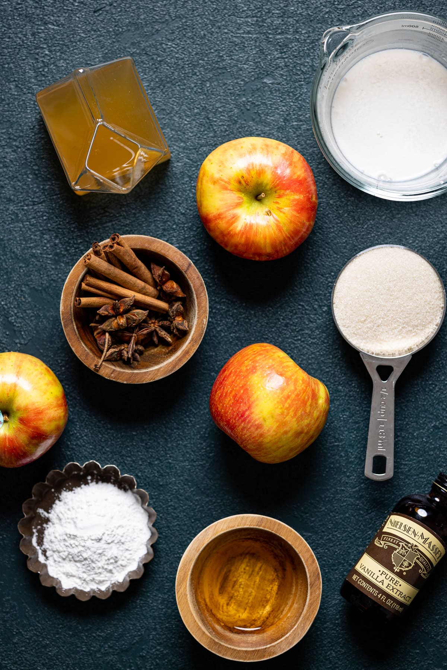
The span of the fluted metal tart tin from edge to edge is 9 cm.
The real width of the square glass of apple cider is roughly 7 cm.
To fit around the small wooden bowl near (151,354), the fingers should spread 9 cm.
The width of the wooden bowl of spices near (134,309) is 9 cm.
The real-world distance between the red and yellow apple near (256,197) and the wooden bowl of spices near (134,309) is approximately 10 cm.
